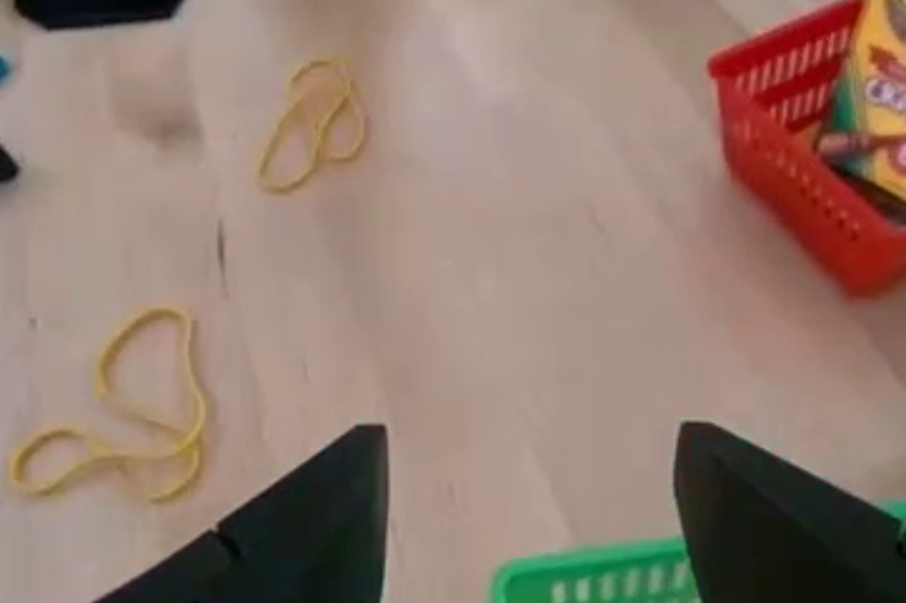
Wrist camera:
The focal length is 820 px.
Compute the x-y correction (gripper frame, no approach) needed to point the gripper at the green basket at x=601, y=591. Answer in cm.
2.9 to the right, then 10.3 down

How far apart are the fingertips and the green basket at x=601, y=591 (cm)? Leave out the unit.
14.8

